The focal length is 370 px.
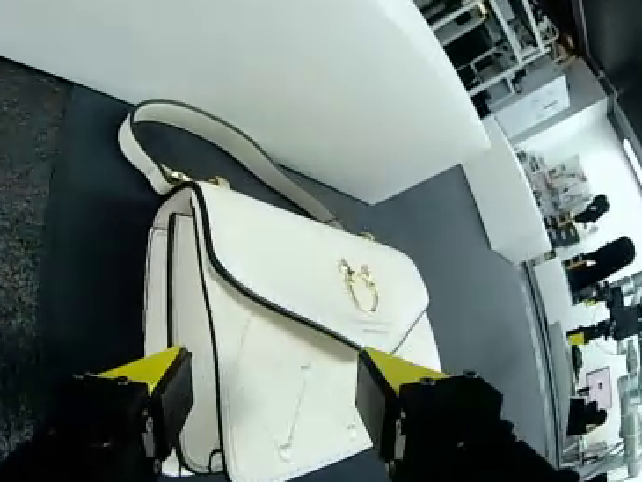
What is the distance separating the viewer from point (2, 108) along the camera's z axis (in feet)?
0.427

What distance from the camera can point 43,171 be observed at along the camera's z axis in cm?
14.4

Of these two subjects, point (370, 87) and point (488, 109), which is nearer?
point (370, 87)

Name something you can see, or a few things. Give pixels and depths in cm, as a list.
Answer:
- bag [291,340]: 15.5 cm

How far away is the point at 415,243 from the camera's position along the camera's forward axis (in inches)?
18.23

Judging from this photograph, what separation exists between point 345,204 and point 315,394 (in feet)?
0.746

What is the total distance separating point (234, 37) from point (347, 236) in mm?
128

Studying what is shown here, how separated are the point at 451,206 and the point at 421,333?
1.552 ft

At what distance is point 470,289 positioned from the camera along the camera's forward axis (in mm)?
598

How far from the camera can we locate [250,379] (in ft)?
0.433

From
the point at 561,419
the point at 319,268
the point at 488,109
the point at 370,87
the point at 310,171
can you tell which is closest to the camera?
the point at 319,268

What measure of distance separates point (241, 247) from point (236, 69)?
0.103m

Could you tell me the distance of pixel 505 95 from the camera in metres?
4.196

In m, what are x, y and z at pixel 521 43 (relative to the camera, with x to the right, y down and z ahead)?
(2.413, -2.210, 3.423)

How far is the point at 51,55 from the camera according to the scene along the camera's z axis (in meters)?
0.140

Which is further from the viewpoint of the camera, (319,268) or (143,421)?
(319,268)

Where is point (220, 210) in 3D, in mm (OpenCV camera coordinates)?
(-42, -13, 154)

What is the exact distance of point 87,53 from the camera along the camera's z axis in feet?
0.485
